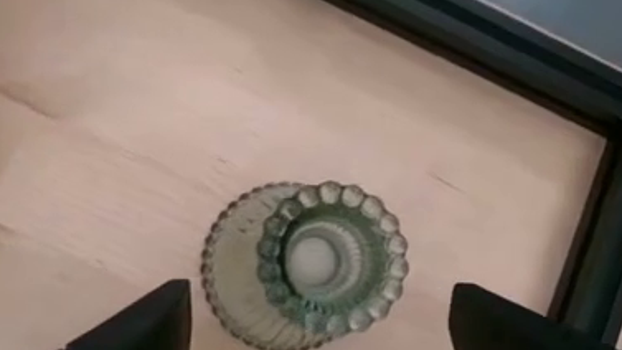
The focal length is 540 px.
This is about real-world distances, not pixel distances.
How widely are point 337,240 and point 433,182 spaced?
11.4cm

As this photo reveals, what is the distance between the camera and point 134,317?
0.081 m

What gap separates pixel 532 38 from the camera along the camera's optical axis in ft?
0.792

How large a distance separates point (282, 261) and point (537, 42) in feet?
0.557

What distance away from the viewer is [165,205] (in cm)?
21.6

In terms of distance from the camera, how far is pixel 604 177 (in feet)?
0.817

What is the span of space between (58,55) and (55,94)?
0.017 metres

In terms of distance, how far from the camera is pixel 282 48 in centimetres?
23.8

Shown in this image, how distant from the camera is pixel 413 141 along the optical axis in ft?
0.790

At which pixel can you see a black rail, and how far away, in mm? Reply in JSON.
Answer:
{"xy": [609, 251], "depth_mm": 231}

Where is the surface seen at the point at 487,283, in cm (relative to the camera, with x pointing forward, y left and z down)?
(23.5, -7.6, 4.7)

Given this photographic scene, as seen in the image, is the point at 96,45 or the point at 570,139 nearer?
the point at 96,45

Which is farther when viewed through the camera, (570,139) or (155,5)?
(570,139)

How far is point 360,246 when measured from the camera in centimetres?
13.6

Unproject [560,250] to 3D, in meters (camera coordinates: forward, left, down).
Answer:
(0.244, -0.111, 0.034)

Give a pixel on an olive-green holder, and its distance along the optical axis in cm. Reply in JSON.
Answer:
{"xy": [306, 264], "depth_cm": 13.4}

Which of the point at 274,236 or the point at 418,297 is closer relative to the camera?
the point at 274,236

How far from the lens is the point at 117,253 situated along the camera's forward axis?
209 millimetres

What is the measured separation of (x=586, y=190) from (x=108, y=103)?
0.707 feet
